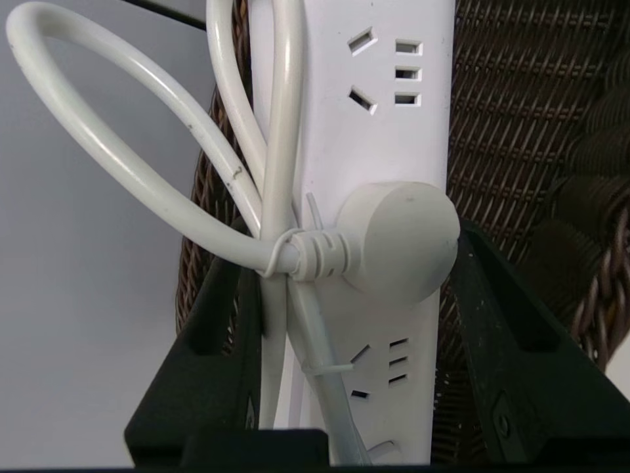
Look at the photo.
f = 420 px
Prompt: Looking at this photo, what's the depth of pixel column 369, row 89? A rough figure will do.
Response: 5 in

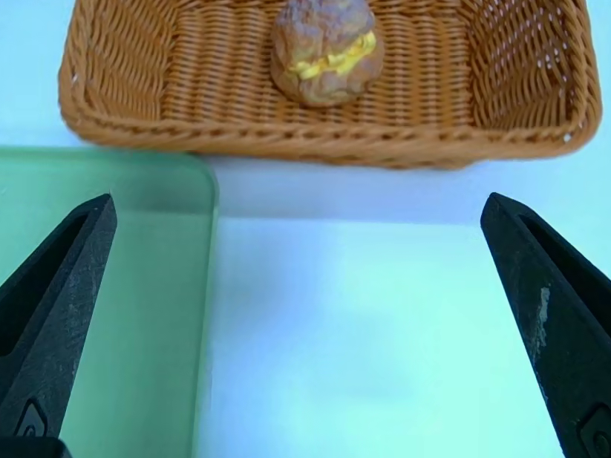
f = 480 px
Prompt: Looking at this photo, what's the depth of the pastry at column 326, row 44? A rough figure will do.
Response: 12 in

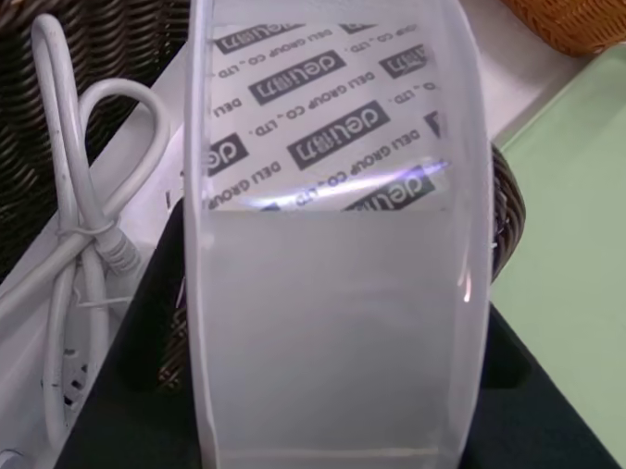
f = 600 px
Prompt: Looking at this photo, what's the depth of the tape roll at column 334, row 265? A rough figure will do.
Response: 3 in

